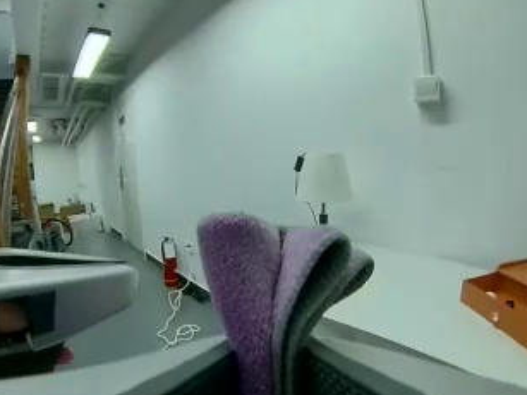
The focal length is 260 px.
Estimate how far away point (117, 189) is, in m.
3.69
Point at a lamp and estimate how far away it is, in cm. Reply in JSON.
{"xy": [325, 177], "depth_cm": 88.2}
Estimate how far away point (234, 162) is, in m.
1.57
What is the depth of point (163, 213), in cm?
245.6
